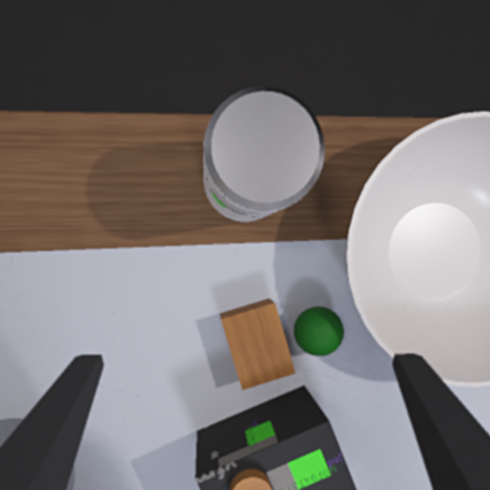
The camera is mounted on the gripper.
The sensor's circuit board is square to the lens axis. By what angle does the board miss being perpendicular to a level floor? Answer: 84 deg
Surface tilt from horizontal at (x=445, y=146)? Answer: 57 deg
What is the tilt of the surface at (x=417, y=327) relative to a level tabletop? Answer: 43 deg
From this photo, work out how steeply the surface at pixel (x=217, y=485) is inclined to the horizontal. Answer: 0 deg
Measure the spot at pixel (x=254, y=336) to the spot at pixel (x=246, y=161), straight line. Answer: 148mm
